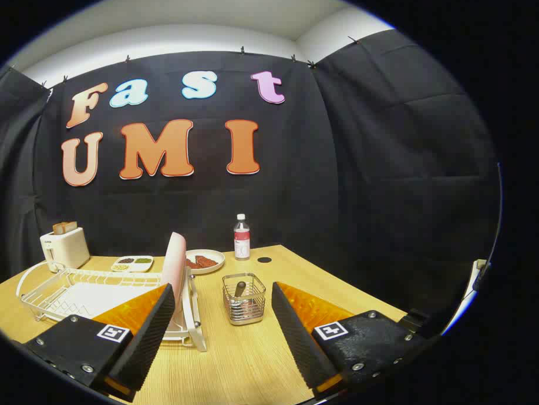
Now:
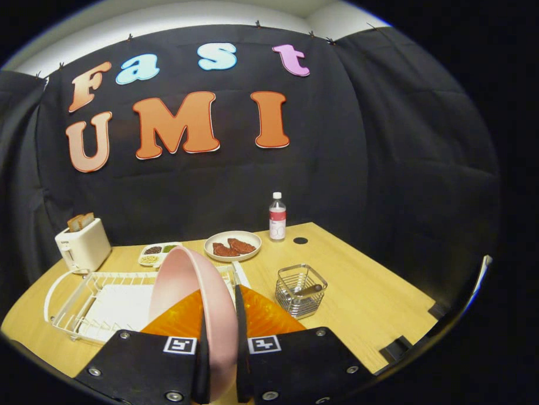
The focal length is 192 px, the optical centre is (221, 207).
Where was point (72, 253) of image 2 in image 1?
[53, 252]
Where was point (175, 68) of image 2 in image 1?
[161, 95]
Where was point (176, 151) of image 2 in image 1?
[155, 174]
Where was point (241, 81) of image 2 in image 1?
[218, 110]
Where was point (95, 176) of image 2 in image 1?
[82, 190]
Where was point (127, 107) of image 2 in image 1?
[116, 130]
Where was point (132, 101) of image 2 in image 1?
[121, 124]
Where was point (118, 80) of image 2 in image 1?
[112, 102]
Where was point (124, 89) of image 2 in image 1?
[116, 112]
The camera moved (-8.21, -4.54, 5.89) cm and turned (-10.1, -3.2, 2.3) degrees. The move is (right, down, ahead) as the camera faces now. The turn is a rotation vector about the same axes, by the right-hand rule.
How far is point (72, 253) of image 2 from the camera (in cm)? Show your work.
In image 1: (53, 252)
Lens distortion: too large to triangulate
Depth ≈ 44.5 cm
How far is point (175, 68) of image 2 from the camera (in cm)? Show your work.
In image 1: (161, 95)
Lens distortion: too large to triangulate
Depth ≈ 61.7 cm
